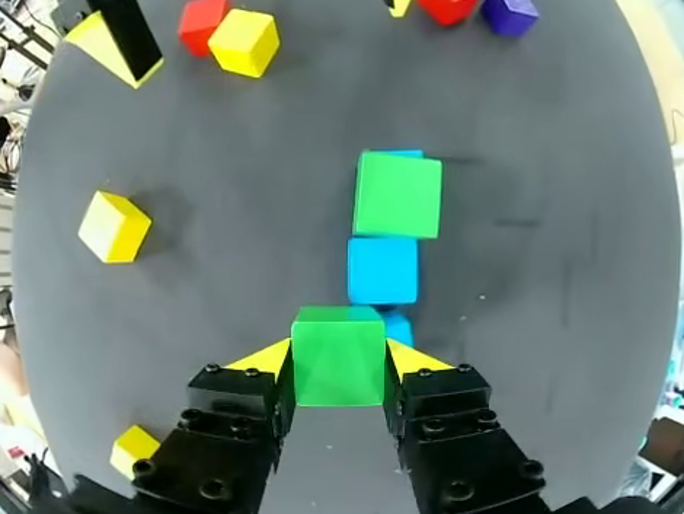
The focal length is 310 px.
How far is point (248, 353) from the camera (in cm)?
15.9
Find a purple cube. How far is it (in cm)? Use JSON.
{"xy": [510, 12], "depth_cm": 15.5}
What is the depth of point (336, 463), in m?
0.157
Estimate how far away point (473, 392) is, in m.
0.063
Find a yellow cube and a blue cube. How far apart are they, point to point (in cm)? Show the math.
Yellow cube: at (245, 41), depth: about 14.0 cm
Blue cube: at (380, 262), depth: about 13.7 cm
Offset in the image plane: about 13.9 cm
Depth offset = 14.0 - 13.7 = 0.3 cm
Total distance = sqrt(offset in the image plane^2 + depth offset^2) = sqrt(13.9^2 + 0.3^2) = 13.9 cm
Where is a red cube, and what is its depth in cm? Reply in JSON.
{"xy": [203, 15], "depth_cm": 14.2}
